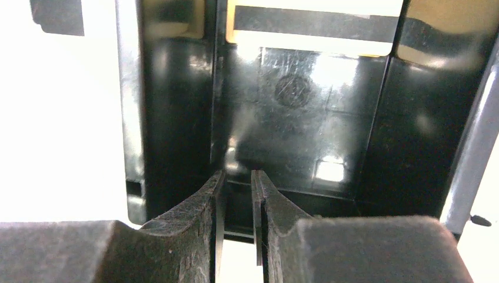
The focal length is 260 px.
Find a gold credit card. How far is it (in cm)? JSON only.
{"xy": [325, 26], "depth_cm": 13.8}
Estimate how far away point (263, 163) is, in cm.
17.2
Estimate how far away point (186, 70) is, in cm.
12.9
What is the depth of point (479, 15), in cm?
8.5
